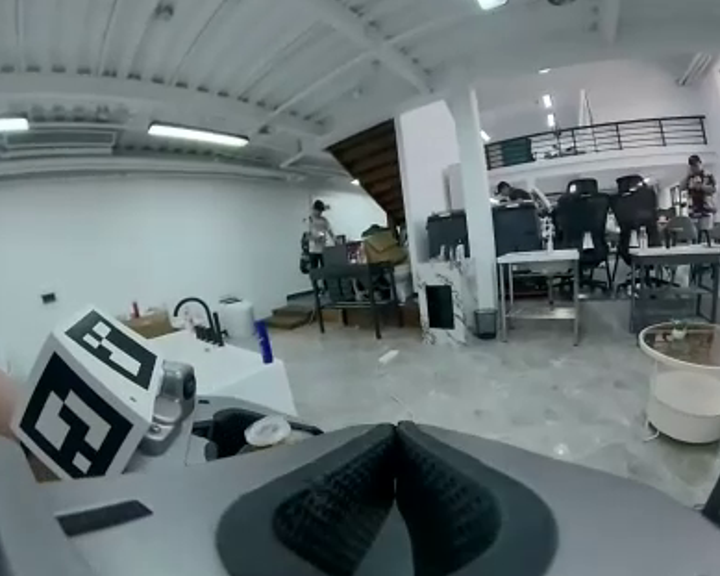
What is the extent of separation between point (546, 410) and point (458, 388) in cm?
67.5

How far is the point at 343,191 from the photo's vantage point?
587.7 cm

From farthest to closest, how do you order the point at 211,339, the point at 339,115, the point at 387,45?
the point at 339,115, the point at 387,45, the point at 211,339

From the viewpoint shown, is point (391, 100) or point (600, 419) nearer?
point (600, 419)

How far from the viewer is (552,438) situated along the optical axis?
122.2 cm

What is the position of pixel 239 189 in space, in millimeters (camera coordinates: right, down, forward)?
(-2221, -1774, 4833)

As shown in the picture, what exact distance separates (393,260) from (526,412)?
8.704 ft

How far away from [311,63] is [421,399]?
3348 millimetres

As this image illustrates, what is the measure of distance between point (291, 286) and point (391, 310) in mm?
2645

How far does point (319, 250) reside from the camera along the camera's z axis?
15.652 feet

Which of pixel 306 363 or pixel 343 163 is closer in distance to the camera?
pixel 306 363

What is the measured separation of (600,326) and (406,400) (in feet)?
7.279

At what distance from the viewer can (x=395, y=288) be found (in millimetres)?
3670

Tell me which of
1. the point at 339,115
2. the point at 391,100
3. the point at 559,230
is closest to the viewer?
the point at 559,230

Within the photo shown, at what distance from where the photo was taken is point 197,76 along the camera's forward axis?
2.336 metres

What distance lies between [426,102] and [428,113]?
0.952 m

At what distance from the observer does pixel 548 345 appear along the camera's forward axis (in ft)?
7.493

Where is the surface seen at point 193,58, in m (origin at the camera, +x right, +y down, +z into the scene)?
(-1.639, -2.143, 2.040)

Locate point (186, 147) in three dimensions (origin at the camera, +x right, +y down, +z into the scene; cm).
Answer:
(-281.2, -220.5, 388.4)

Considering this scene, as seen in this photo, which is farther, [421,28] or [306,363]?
[306,363]

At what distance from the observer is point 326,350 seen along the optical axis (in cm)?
328.5

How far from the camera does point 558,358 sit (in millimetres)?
2015

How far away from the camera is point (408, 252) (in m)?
4.011
